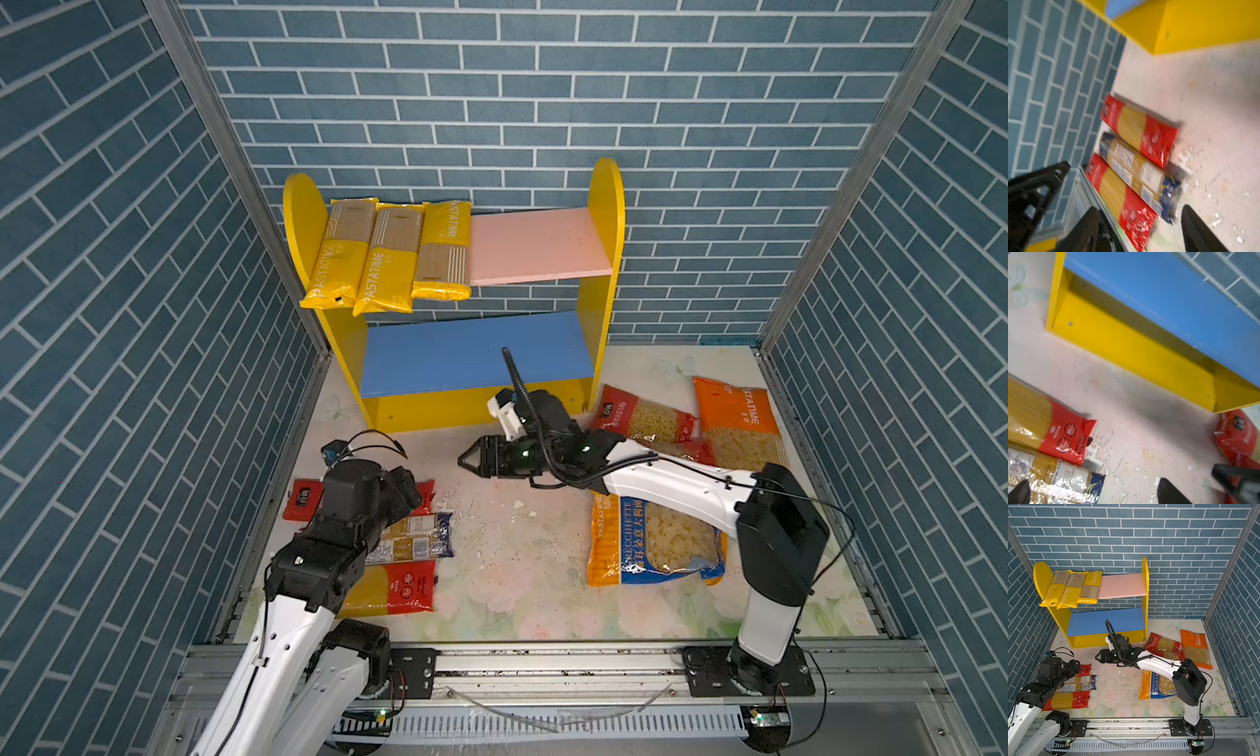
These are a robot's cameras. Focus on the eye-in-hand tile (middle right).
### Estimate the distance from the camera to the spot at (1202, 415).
49.0 cm

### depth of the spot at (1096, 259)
24.1 cm

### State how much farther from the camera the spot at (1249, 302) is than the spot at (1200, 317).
20.8 cm

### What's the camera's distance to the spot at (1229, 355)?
35.9 cm

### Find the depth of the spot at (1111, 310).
42.4 cm

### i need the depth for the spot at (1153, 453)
34.4 cm

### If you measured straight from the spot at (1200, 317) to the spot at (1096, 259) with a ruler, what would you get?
21.4 cm

